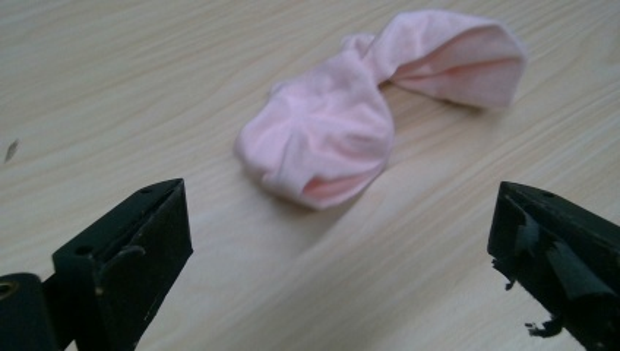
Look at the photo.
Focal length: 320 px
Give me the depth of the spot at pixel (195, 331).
155 mm
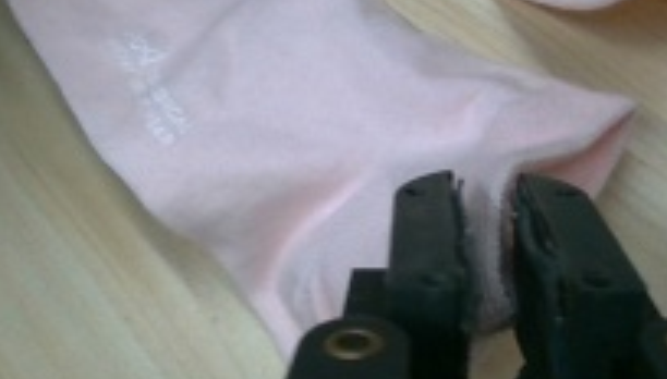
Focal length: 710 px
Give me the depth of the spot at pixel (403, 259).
79 mm
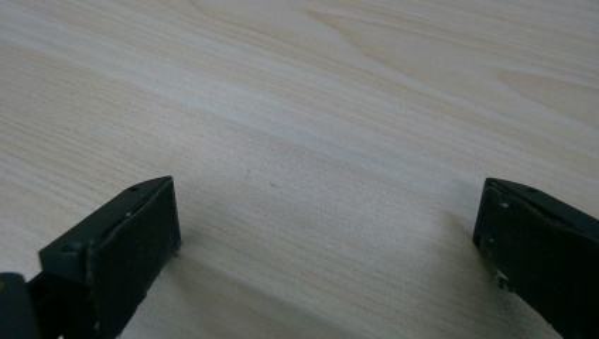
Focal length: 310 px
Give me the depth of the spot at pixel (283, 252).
99 mm
